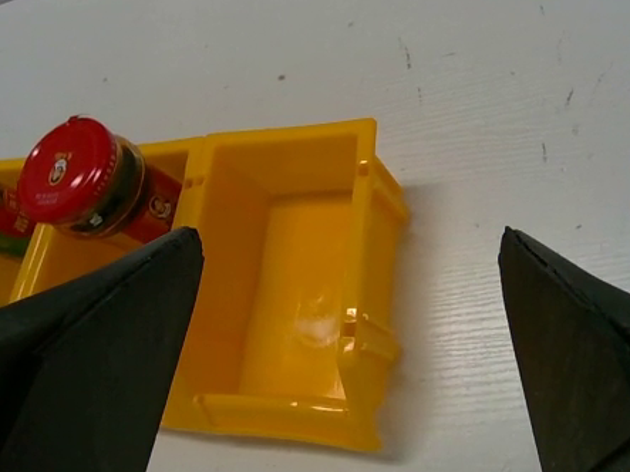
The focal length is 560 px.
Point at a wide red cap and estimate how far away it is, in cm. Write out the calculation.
Pixel: (67, 172)
Endpoints: (27, 215), (109, 132)
Span in the image = √((109 − 27)² + (215 − 132)²) = 117 px
Physical span ≈ 6.4 cm
Depth = focal length × physical span / span in the image = 560 × 6.4 / 117 = 30.6 cm
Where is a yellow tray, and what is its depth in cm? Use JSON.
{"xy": [297, 213], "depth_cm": 40.7}
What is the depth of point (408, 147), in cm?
40.3
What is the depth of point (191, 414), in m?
0.328
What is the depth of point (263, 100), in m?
0.470
